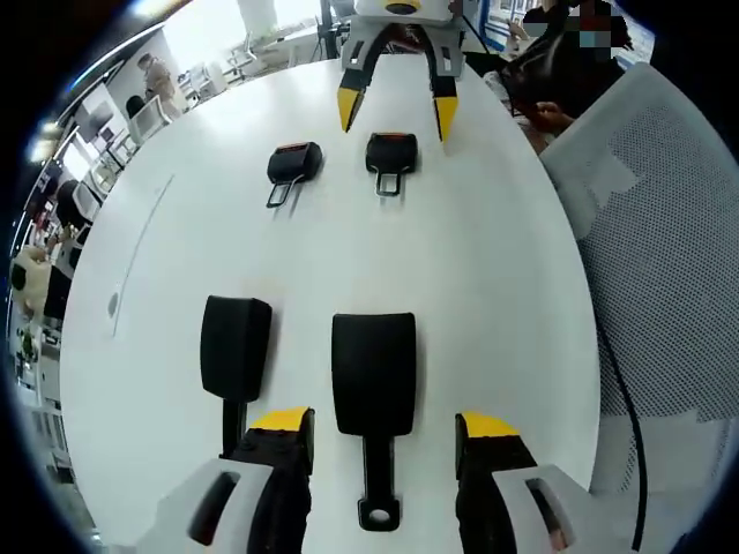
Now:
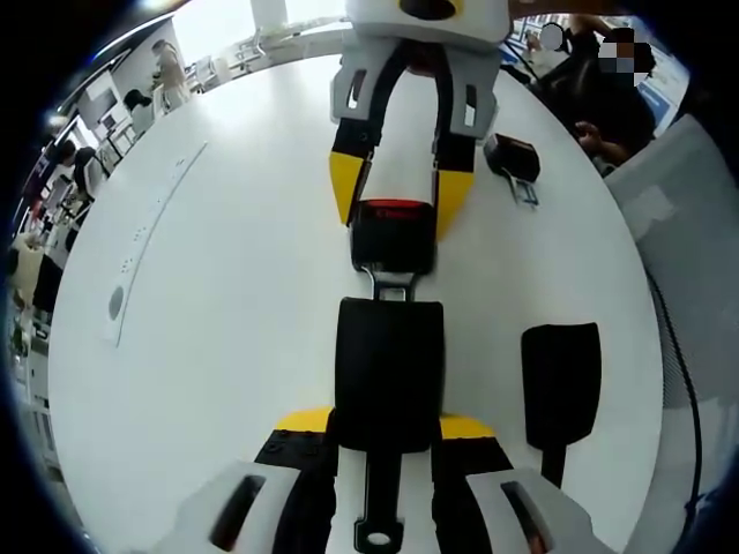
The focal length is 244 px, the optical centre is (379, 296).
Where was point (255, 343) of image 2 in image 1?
[185, 319]
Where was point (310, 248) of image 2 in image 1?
[218, 255]
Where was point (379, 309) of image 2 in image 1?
moved
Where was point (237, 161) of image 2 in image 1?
[193, 188]
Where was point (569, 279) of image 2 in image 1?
[426, 265]
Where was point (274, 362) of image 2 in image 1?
[191, 331]
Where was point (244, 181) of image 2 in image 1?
[193, 206]
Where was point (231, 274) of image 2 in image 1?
[178, 275]
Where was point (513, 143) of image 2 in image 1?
[389, 139]
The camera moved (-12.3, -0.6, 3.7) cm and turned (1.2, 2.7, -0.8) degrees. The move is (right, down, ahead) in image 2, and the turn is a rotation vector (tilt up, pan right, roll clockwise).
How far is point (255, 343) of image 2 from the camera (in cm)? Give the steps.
Same point in image 1: (185, 319)
Lens distortion: too large to triangulate
Depth ~ 13.9 cm
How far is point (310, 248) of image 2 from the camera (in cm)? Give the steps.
Same point in image 1: (218, 255)
Lens distortion: too large to triangulate
Depth ~ 16.2 cm
